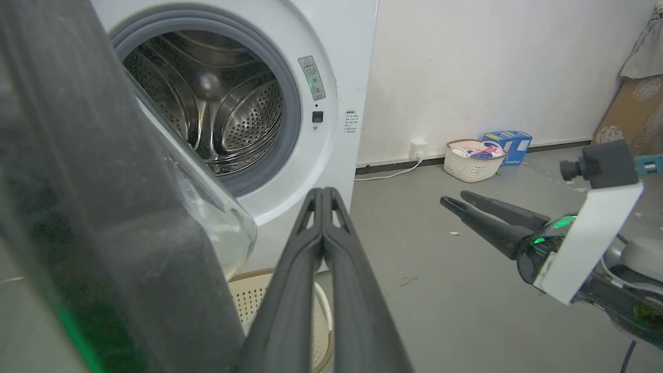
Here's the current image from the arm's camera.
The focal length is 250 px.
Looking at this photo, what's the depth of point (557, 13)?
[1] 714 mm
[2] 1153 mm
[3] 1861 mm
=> 2
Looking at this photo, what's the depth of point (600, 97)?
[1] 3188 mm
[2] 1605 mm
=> 2
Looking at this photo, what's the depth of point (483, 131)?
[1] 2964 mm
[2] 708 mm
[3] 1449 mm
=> 3
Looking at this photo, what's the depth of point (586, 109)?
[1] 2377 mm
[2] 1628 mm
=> 2
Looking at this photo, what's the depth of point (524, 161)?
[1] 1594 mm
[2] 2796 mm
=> 1
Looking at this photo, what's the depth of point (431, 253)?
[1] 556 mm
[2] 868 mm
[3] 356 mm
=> 2
